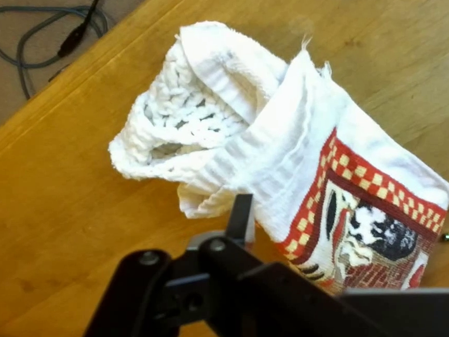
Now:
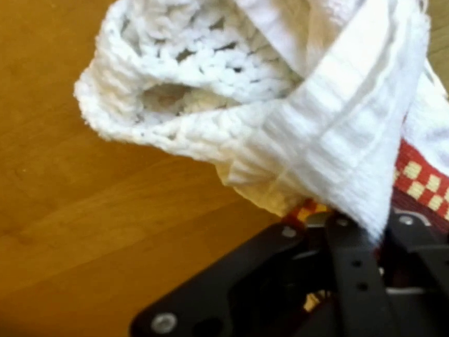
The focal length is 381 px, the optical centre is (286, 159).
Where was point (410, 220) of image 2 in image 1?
moved
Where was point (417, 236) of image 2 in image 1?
on the gripper
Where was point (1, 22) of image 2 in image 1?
[76, 126]
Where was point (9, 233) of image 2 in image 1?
[77, 280]
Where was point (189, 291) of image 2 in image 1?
on the gripper
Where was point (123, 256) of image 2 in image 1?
hidden
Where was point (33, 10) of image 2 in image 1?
[98, 115]
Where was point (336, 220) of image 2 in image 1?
on the gripper
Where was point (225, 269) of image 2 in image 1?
on the gripper
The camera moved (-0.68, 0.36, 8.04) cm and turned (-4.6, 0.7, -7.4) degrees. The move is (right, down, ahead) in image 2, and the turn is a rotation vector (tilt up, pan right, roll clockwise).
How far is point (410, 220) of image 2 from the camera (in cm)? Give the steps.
Same point in image 1: it moved, so can't triangulate
Depth by eye: about 12.8 cm
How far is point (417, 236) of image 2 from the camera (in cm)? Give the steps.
Same point in image 1: it moves with the camera, so can't triangulate
Depth by eye: about 11.8 cm
